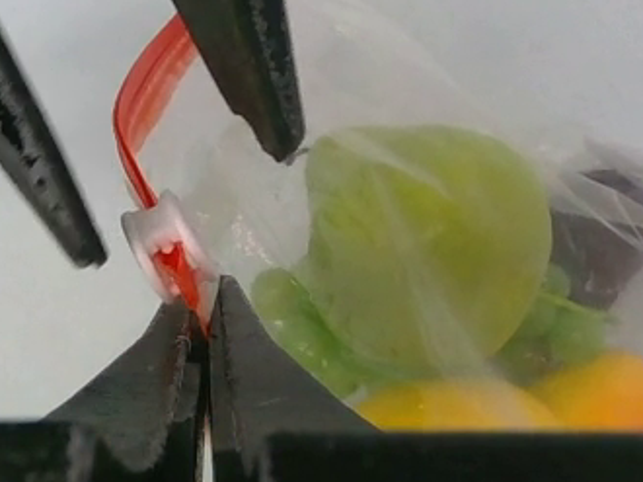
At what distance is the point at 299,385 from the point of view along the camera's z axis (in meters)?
0.091

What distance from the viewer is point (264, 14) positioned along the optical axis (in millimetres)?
100

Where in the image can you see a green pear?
(431, 239)

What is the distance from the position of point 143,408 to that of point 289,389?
18 millimetres

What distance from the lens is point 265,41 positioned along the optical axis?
0.337 feet

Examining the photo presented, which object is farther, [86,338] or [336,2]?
[336,2]

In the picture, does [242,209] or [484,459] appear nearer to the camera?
[484,459]

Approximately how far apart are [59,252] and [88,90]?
95 millimetres

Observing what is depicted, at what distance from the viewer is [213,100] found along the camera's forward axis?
1.264 feet

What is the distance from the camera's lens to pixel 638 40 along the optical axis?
40.5 centimetres

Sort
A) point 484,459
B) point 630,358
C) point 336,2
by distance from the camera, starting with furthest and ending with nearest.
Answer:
point 336,2, point 630,358, point 484,459

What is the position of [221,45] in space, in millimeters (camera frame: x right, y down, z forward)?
(-14, -28, 106)

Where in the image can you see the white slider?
[160,242]

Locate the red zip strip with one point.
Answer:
[151,92]

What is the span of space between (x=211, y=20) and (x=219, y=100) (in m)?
0.287

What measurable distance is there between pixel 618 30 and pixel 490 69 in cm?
7.2

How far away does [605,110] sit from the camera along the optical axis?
0.386 metres

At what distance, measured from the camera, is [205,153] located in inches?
14.65

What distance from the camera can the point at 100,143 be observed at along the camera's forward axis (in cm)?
37.3

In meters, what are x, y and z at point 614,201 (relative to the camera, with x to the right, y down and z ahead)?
(0.131, -0.018, 0.363)
